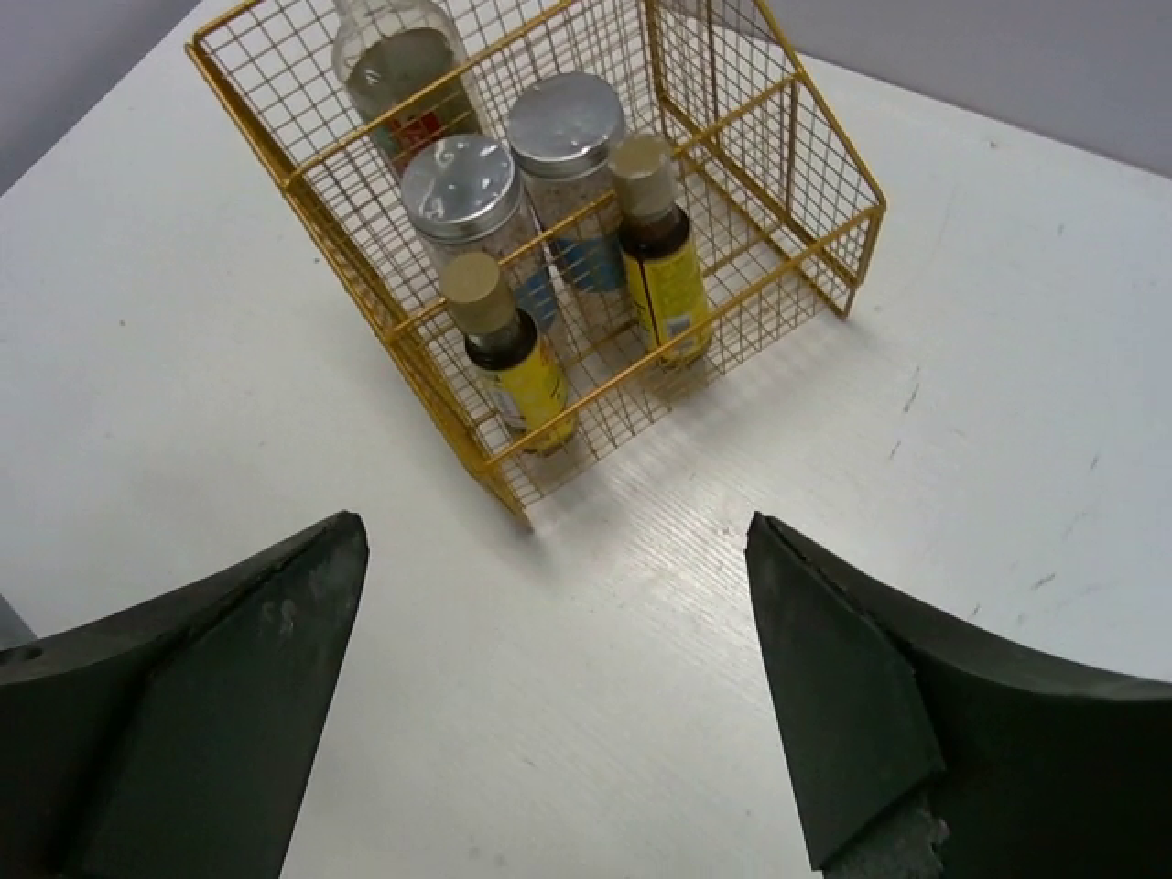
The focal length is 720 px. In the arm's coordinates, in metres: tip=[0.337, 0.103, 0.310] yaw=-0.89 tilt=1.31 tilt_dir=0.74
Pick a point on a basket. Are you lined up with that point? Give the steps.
Basket: pixel (779, 193)
Going straight down, the gripper lands at: (671, 684)
Gap right in the picture ≈ 0.088 m
Gap up in the picture ≈ 0.311 m
Picture right, in the arm's axes = (cos(yaw), sin(yaw)) = (cos(-0.89), sin(-0.89)) = (0.629, -0.777)
Picture up, in the arm's axes = (-sin(yaw), cos(yaw)) = (0.777, 0.629)
Move = gap right × picture right + gap up × picture up = 0.088 × (0.629, -0.777) + 0.311 × (0.777, 0.629) = (0.297, 0.127) m
New position = tip + move = (0.337, 0.103) + (0.297, 0.127) = (0.634, 0.230) m
Distance to move = √(0.297² + 0.127²) = 0.323 m
Lined up (within 0.02 m)? 0.323 ≥ 0.02, so no
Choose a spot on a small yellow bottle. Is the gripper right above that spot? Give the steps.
Small yellow bottle: pixel (515, 358)
Going straight down, the gripper lands at: (671, 684)
Gap right in the picture ≈ -0.059 m
Gap up in the picture ≈ 0.137 m
Picture right, in the arm's axes = (cos(yaw), sin(yaw)) = (cos(-0.89), sin(-0.89)) = (0.629, -0.777)
Picture up, in the arm's axes = (-sin(yaw), cos(yaw)) = (0.777, 0.629)
Move = gap right × picture right + gap up × picture up = -0.059 × (0.629, -0.777) + 0.137 × (0.777, 0.629) = (0.069, 0.132) m
New position = tip + move = (0.337, 0.103) + (0.069, 0.132) = (0.406, 0.235) m
Distance to move = √(0.069² + 0.132²) = 0.149 m
Lined up (within 0.02 m)? 0.149 ≥ 0.02, so no
